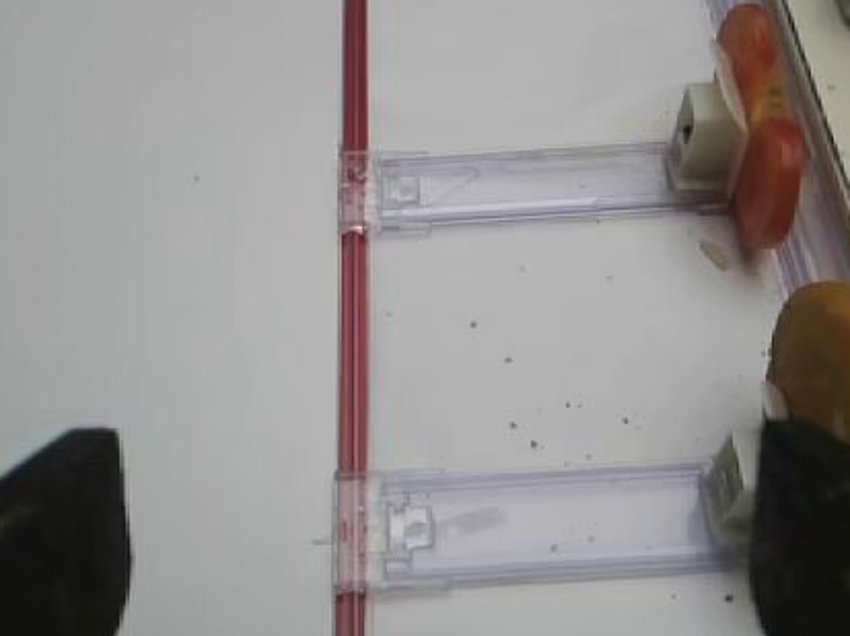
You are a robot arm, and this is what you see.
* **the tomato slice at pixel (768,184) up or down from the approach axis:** down
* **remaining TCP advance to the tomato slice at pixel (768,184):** 225 millimeters
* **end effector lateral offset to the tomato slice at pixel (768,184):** 114 millimeters right
